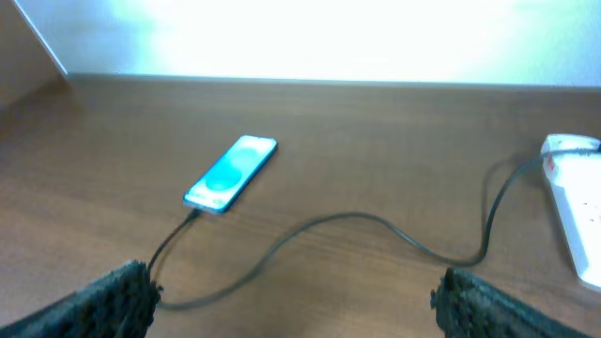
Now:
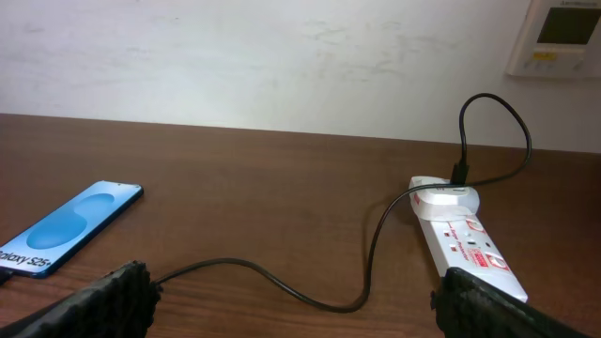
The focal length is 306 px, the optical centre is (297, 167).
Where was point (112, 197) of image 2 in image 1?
[256, 151]
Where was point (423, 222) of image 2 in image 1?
[555, 187]
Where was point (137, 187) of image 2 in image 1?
[273, 141]
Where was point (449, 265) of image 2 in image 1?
[582, 236]
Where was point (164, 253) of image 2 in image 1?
[303, 201]
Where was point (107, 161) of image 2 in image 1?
[244, 117]
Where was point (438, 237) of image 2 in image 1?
[571, 205]
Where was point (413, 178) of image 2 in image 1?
[550, 138]
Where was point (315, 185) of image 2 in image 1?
[433, 142]
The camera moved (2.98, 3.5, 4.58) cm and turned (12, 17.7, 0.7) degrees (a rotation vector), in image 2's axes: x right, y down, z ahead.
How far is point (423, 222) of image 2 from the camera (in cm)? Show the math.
Same point in image 1: (555, 187)
Lens distortion: small
Corrected for the turn = (555, 187) rotated by (-12, -17.7, -0.7) degrees = (429, 242)
Parallax in y = 242 - 222 = 20 px
Pixels from centre = 242 - 167 = 75 px
Depth = (focal length * move down - pixels from centre * move ahead) / parallax = (306 * 3.5 - 75 * 4.58) / 20 = (1071 - 343.5) / 20 = 727.5 / 20 = 36.4 cm
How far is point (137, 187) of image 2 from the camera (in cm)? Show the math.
Same point in image 1: (273, 141)
Lens distortion: small
Corrected for the turn = (273, 141) rotated by (-12, -17.7, -0.7) degrees = (172, 207)
Parallax in x = 172 - 137 = 35 px
Pixels from centre = 172 - 297 = -125 px
Depth = (focal length * move right - pixels from centre * move ahead) / parallax = (306 * 2.98 - (-125) * 4.58) / 35 = (911.88 - (-572.5)) / 35 = 1484.38 / 35 = 42.4 cm
